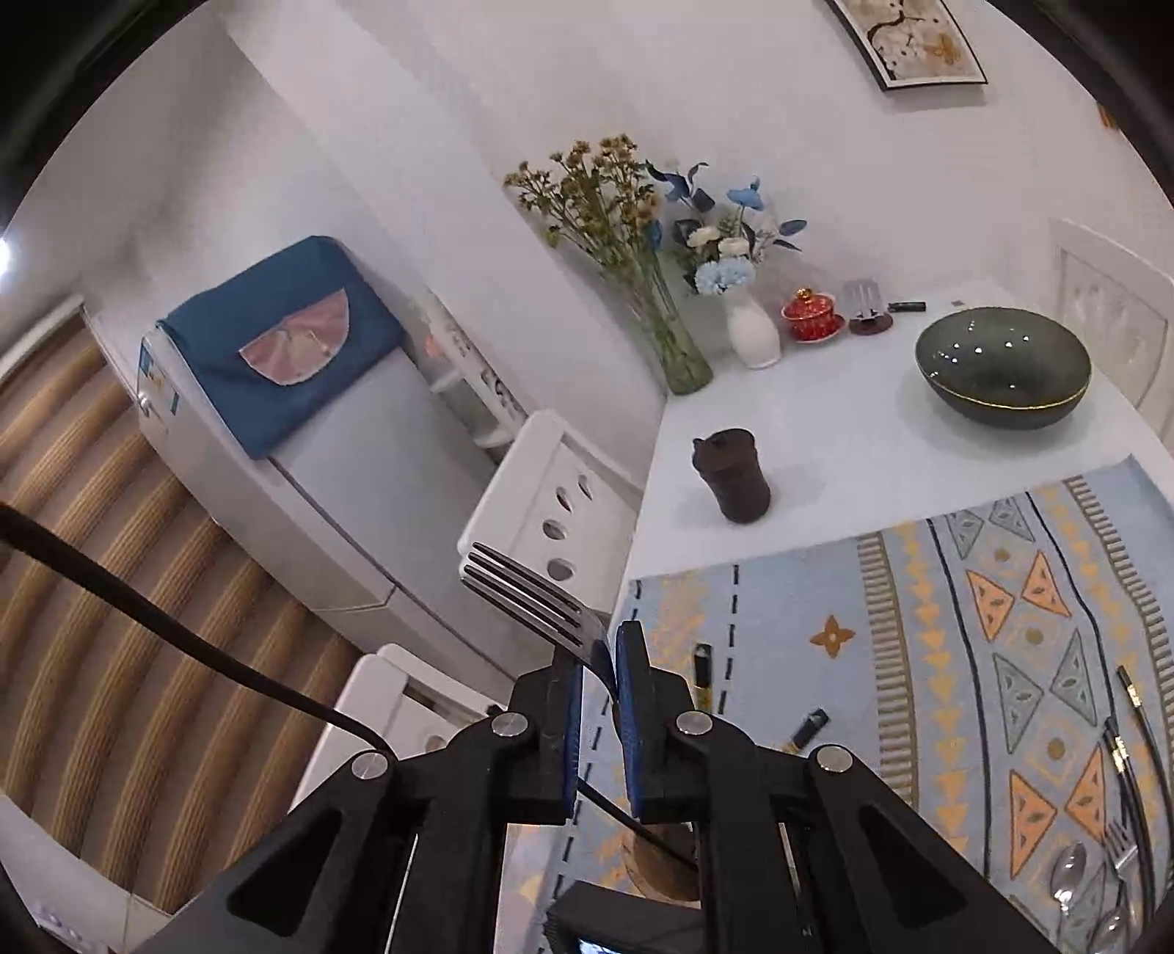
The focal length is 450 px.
Compared to the dark cup near x=734, y=478, which way vertically is the holder near x=661, y=874 in the image, down or up?
down

Which is it for the red lidded cup near x=808, y=312 to reach the holder near x=661, y=874: farther from the camera, or closer to it?
closer

In the image, going from the red lidded cup near x=808, y=312 to the holder near x=661, y=874, is the direction up or down?
down

Suppose the dark cup near x=734, y=478 doesn't move. Would the holder near x=661, y=874 have to travel farther from the camera or closer to the camera to reach it?
farther

Which direction must the red lidded cup near x=808, y=312 be moved, horizontally, to be centred in the photograph?
left

